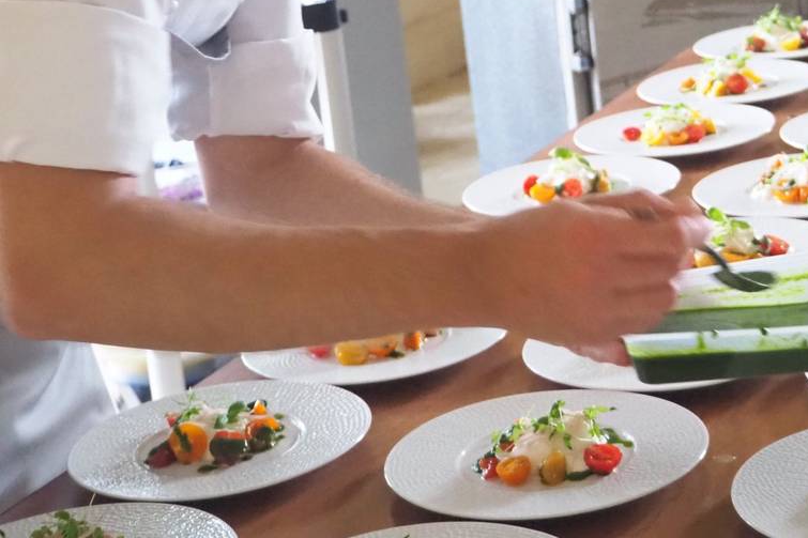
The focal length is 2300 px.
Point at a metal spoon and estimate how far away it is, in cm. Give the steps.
Pixel: (741, 277)
Endpoints: (701, 248), (768, 288)
Size in the image = √((768 − 701)² + (288 − 248)²) = 78 px
Actual size ≈ 6.6 cm
Depth = focal length × actual size ÷ size in the image = 2300 × 6.6 ÷ 78 = 194.6 cm
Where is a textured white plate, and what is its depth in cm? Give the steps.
Pixel: (472, 429)
Endpoints: (385, 474), (706, 439)
Size in the image = √((706 − 385)² + (474 − 439)²) = 323 px
Actual size ≈ 28.9 cm
Depth = focal length × actual size ÷ size in the image = 2300 × 28.9 ÷ 323 = 205.8 cm
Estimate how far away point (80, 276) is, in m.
1.842
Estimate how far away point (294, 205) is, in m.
2.375
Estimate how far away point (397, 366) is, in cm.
233.3
